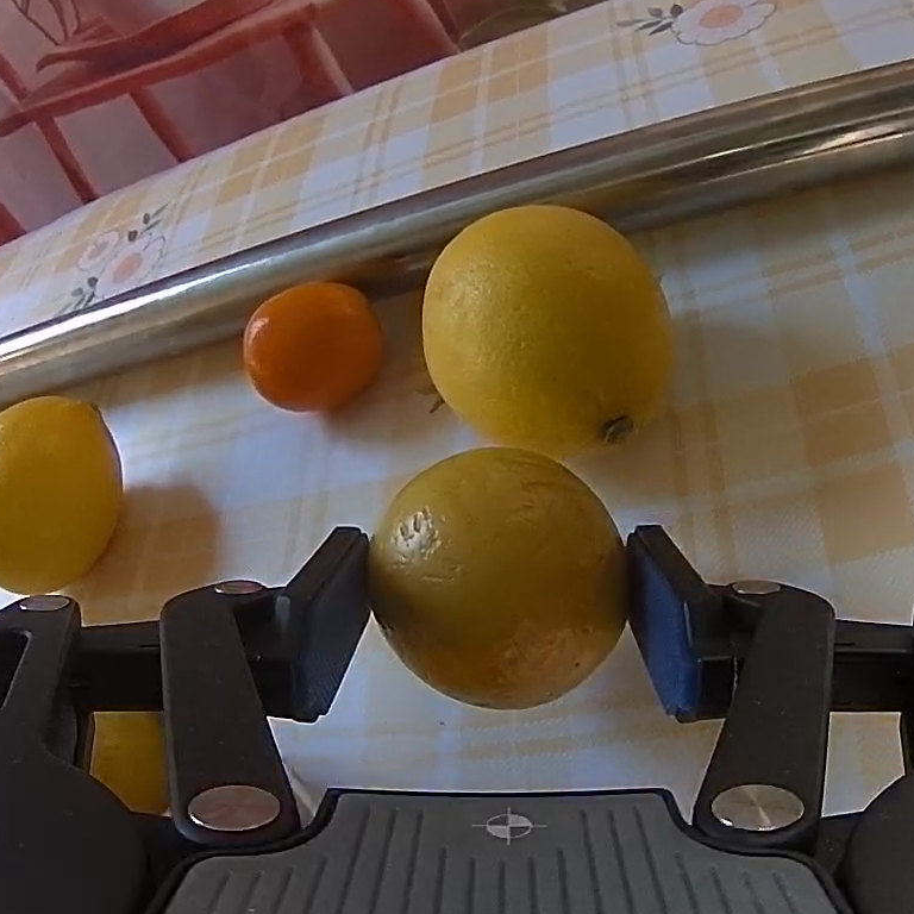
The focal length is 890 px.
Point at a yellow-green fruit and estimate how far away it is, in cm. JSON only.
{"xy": [542, 315], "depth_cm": 17.7}
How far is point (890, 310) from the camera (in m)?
0.197
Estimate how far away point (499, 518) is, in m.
0.129
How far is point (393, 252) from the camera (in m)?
0.251
